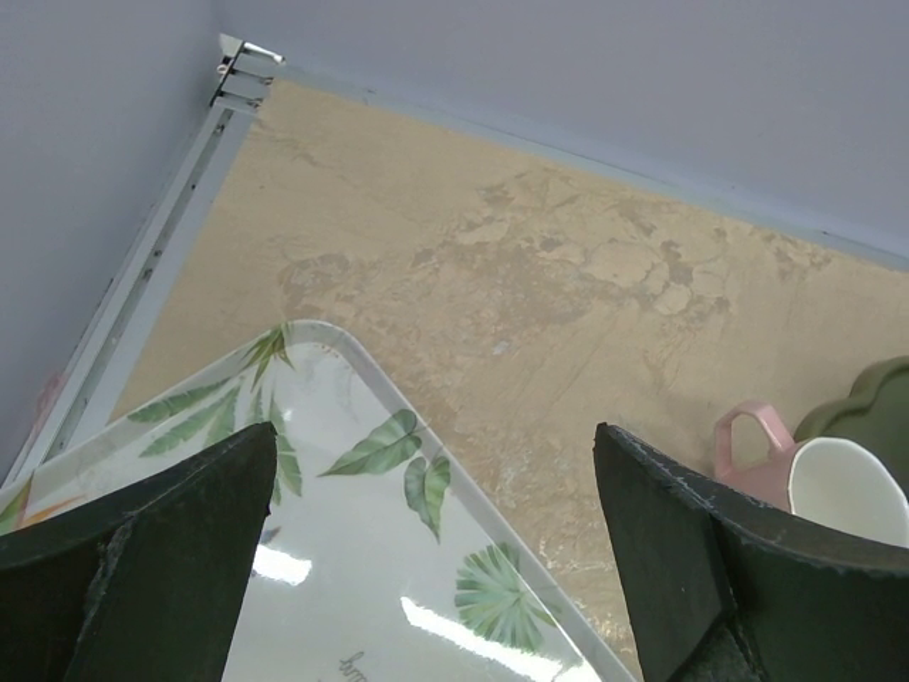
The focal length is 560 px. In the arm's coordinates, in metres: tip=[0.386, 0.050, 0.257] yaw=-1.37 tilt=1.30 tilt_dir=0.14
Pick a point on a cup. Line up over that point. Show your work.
Cup: pixel (828, 482)
Spot straight below the gripper: (373, 540)
Error right in the image ≈ 0.279 m
Error up in the image ≈ 0.030 m
Image right, in the arm's axes = (cos(yaw), sin(yaw)) = (cos(-1.37), sin(-1.37)) = (0.199, -0.980)
Image up, in the arm's axes = (-sin(yaw), cos(yaw)) = (0.980, 0.199)
Move = error right × image right + error up × image up = 0.279 × (0.199, -0.980) + 0.030 × (0.980, 0.199) = (0.085, -0.267) m
Goal = tip + move = (0.386, 0.050) + (0.085, -0.267) = (0.471, -0.217) m
Length of the move = √(0.085² + (-0.267)²) = 0.280 m
Already lined up (within 0.02 m)? 0.280 ≥ 0.02, so no
